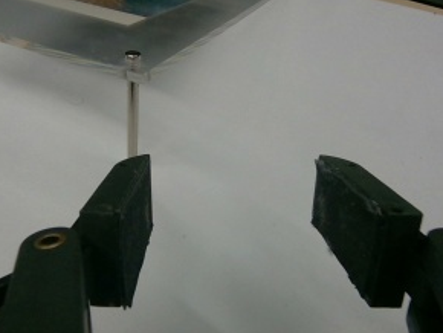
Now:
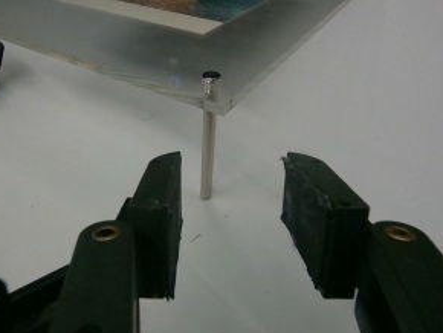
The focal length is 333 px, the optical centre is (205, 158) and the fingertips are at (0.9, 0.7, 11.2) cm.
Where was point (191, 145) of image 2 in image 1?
[120, 126]
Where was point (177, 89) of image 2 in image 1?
[102, 62]
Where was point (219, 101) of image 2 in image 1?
[140, 73]
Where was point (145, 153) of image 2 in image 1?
[79, 135]
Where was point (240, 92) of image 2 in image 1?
[158, 66]
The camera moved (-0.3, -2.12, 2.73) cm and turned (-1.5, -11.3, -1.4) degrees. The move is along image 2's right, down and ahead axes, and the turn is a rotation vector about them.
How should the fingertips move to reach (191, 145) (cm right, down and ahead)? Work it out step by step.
Match in image 1: (120, 126)
Lens distortion: small
Corrected for the turn = (120, 126) rotated by (1.5, 11.3, 1.4) degrees = (188, 117)
Shift in y = 117 - 145 = -28 px
Pixels from centre = 117 - 158 = -41 px
Depth = (focal length * move down - pixels from centre * move ahead) / shift = (333 * (-2.12) - (-41) * 2.73) / (-28) = (-705.96 - (-111.93)) / (-28) = -594.03 / (-28) = 21.2 cm
Right of the camera = (x - centre x) * depth / focal length = (191 - 205) * 21.2 / 333 = -0.9 cm
Down from the camera = (y - centre y) * depth / focal length = (145 - 158) * 21.2 / 333 = -0.8 cm
From the fingertips = (right, down, depth) - fingertips = (-0.9, -0.8, 21.2) - (0.9, 0.7, 11.2) = (-1.8, -1.5, 10.0) cm
Would closing now pinch that exact spot? no
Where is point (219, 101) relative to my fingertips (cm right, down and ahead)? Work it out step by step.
Match in image 1: (140, 73)
Lens distortion: small
Corrected for the turn = (140, 73) rotated by (1.5, 11.3, 1.4) degrees = (208, 64)
Shift in y = 64 - 101 = -37 px
Pixels from centre = 64 - 158 = -94 px
Depth = (focal length * move down - pixels from centre * move ahead) / shift = (333 * (-2.12) - (-94) * 2.73) / (-37) = (-705.96 - (-256.62)) / (-37) = -449.34 / (-37) = 12.1 cm
Right of the camera = (x - centre x) * depth / focal length = (219 - 205) * 12.1 / 333 = 0.5 cm
Down from the camera = (y - centre y) * depth / focal length = (101 - 158) * 12.1 / 333 = -2.1 cm
From the fingertips = (right, down, depth) - fingertips = (0.5, -2.1, 12.1) - (0.9, 0.7, 11.2) = (-0.4, -2.8, 0.9) cm
Would closing now pinch that exact spot? no
